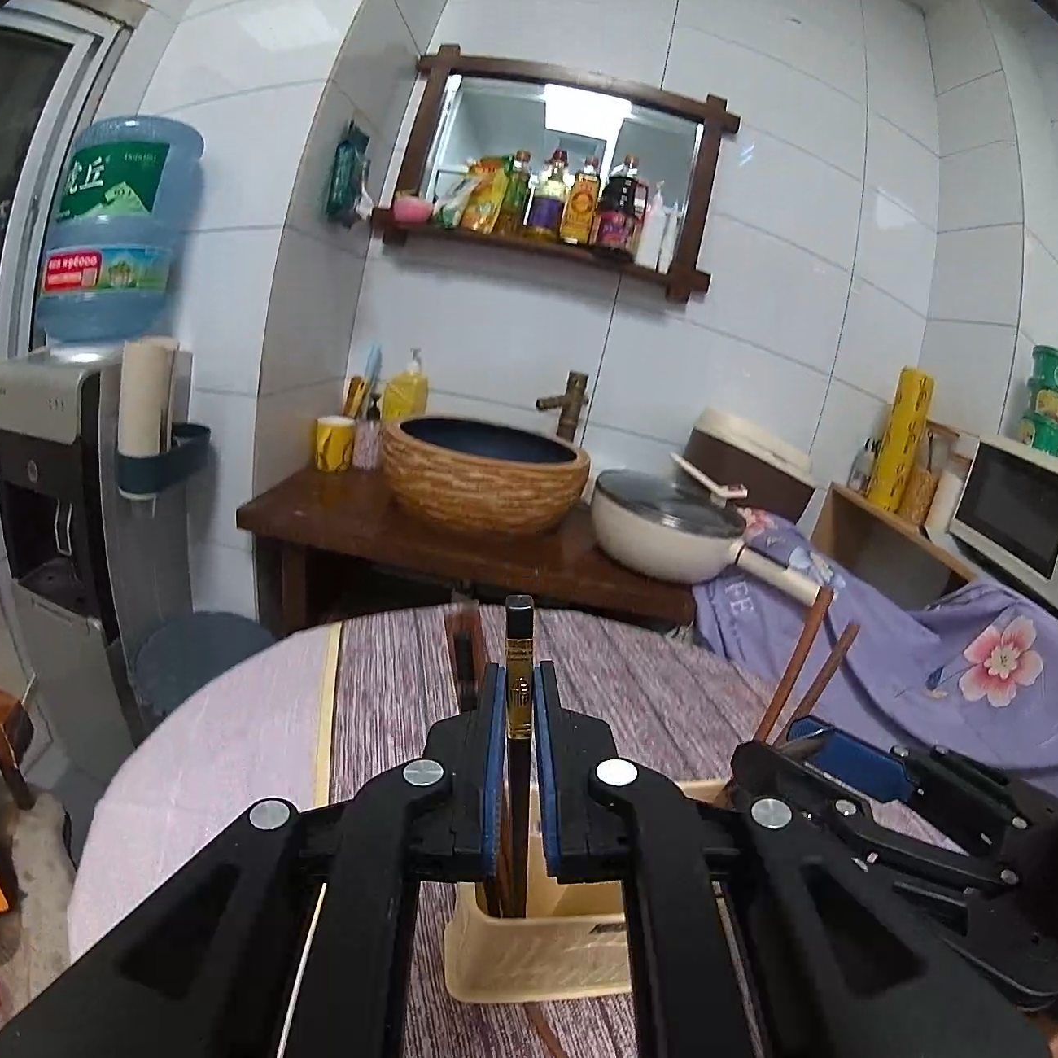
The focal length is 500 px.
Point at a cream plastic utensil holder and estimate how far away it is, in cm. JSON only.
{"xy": [548, 953], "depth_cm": 16.1}
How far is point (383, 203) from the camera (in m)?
0.93
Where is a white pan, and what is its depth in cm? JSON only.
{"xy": [666, 522], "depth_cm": 75.3}
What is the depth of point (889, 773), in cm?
12.9
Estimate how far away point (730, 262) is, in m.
0.96
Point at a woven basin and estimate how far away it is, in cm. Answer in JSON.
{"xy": [487, 481], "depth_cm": 75.1}
